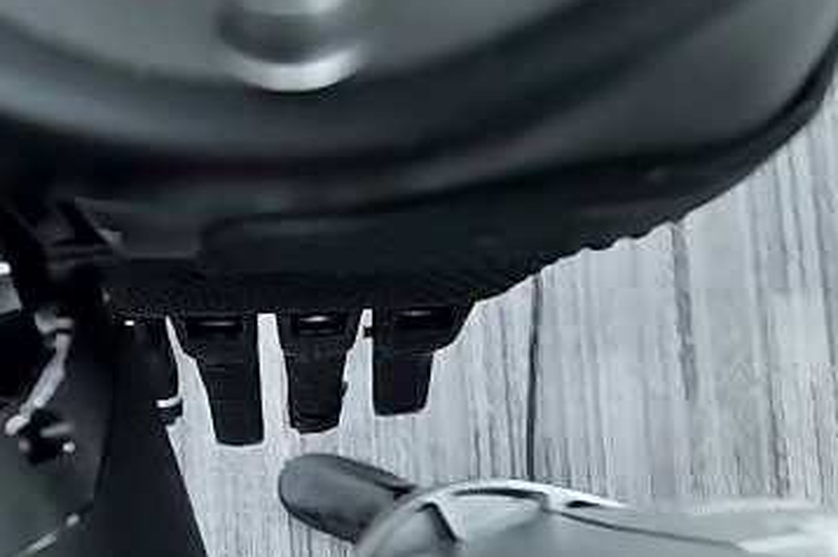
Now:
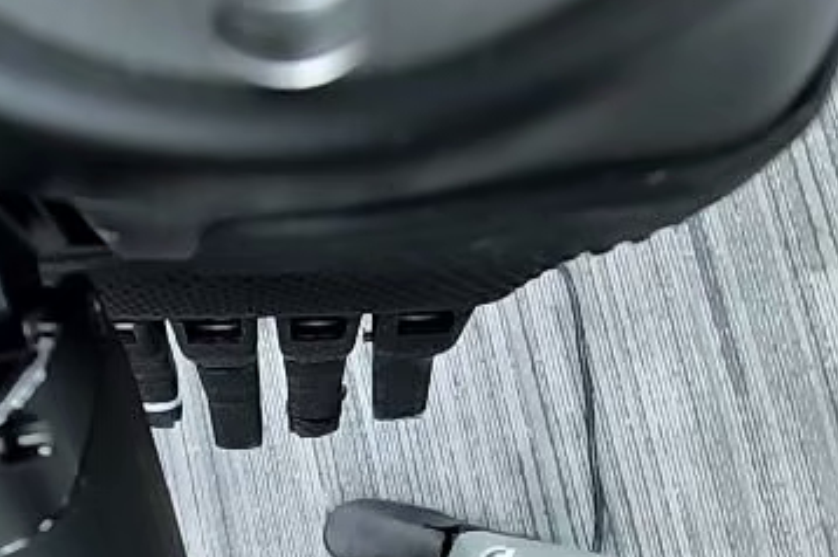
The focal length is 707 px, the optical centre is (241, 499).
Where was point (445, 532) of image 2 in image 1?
[394, 491]
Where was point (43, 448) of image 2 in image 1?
moved
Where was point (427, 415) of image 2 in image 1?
hidden
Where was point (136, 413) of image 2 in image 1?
on the gripper
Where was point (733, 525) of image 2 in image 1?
hidden
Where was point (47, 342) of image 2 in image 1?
on the gripper
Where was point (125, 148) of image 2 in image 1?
on the gripper
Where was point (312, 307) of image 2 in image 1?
on the gripper
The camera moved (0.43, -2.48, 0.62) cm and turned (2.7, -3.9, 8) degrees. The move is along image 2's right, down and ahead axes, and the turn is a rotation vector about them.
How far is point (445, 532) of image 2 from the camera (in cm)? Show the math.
Match in image 1: (394, 491)
Lens distortion: small
Corrected for the turn = (394, 491) rotated by (-2.7, 3.9, -8) degrees = (445, 499)
Parallax in y = 499 - 532 = -33 px
Pixels from centre = 499 - 499 = 0 px
Depth = (focal length * move down - pixels from centre * move ahead) / parallax = (707 * (-2.48) - 0 * 0.62) / (-33) = (-1753.36 - 0) / (-33) = -1753.36 / (-33) = 53.1 cm
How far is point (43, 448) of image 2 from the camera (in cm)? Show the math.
Match in image 1: it moved, so can't triangulate
Depth ~ 5.8 cm
